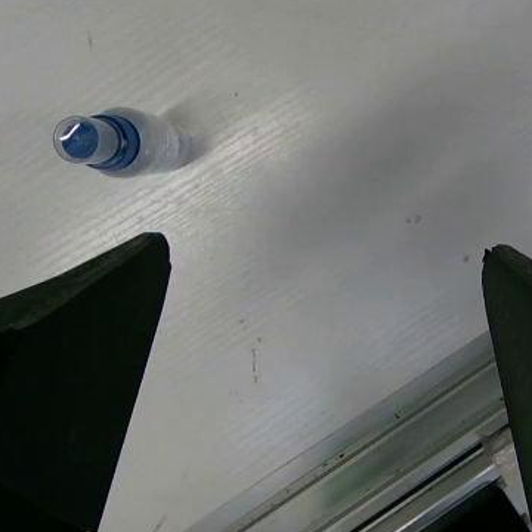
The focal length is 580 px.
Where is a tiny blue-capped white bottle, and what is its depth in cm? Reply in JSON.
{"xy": [120, 141], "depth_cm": 22.8}
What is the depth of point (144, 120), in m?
0.253
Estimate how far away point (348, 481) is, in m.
0.356
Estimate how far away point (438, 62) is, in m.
0.341
